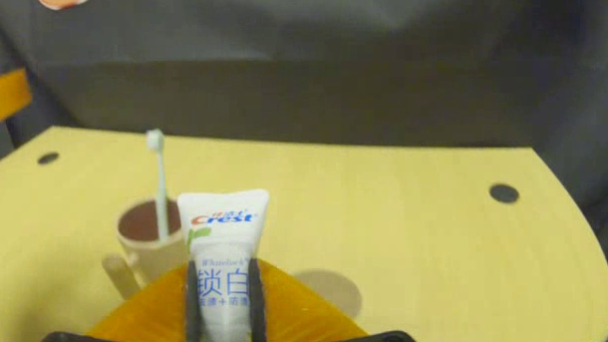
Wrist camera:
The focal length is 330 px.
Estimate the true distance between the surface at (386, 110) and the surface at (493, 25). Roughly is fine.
~0.24 m.

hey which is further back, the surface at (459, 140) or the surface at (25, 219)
The surface at (459, 140).

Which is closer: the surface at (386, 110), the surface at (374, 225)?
The surface at (374, 225).

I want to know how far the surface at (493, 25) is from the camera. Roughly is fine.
~0.37 m.

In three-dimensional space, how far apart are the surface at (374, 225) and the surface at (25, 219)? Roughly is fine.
~0.49 m.

